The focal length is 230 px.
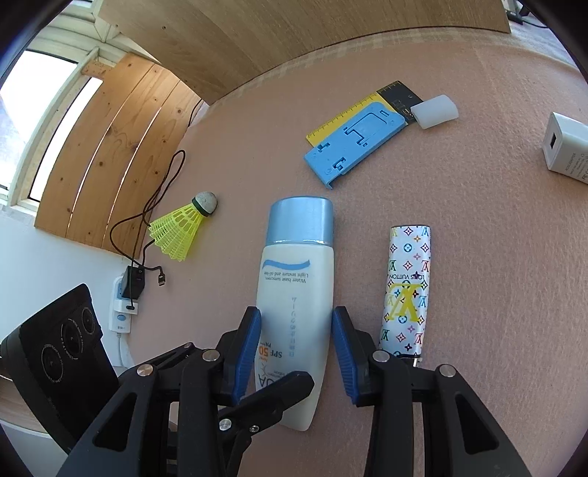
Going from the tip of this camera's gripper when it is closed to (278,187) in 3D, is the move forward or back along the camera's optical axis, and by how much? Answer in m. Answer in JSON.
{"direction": "forward", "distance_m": 0.057}

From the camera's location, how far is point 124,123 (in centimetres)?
32.1

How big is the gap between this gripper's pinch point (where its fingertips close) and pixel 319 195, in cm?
8.6

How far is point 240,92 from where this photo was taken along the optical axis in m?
0.310

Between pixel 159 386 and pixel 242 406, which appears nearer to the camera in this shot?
pixel 159 386

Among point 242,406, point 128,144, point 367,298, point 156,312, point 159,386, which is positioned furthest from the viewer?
point 128,144

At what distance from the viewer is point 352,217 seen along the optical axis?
139mm

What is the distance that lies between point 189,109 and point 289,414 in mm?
608

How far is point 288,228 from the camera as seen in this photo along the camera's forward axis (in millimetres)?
128

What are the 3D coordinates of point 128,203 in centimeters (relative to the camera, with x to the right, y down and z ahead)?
(-34.9, -10.7, 37.4)

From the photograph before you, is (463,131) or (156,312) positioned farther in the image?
(156,312)

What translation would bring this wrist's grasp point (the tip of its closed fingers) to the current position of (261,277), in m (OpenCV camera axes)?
(-0.021, -0.023, 0.002)

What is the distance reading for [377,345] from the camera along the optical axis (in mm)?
111

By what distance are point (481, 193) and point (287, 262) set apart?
118mm

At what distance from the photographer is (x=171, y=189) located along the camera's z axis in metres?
0.368

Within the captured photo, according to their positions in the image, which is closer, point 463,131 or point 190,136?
point 463,131

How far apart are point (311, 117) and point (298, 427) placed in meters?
0.247

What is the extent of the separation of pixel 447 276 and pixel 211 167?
0.297 m

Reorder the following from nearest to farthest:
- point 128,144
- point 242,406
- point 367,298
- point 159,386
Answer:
point 159,386 → point 242,406 → point 367,298 → point 128,144

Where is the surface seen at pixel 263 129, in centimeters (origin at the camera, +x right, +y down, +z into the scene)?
(-3.6, -14.2, 22.7)

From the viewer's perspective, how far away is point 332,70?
0.611 ft

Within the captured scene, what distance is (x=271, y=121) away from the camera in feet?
0.731

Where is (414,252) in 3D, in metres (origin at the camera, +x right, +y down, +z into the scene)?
(0.059, -0.001, 0.101)

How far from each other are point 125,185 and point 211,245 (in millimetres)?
328

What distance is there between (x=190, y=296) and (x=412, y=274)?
0.226m

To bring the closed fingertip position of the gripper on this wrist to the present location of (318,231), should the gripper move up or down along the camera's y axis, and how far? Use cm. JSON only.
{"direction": "up", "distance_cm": 5.0}

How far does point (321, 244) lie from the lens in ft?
0.408
